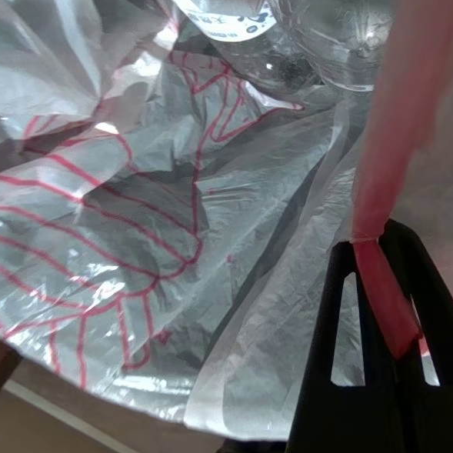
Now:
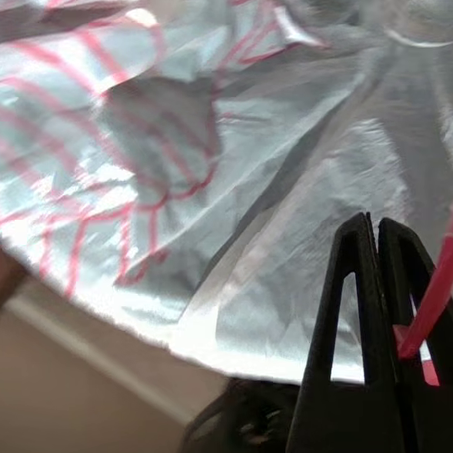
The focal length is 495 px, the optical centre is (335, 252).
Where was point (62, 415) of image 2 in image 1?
out of view
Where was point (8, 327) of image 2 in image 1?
[9, 409]
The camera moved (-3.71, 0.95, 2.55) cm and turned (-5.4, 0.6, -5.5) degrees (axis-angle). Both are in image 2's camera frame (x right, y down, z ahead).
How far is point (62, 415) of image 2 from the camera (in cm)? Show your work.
Match in image 1: out of view, so can't triangulate
Estimated depth ≈ 100.6 cm
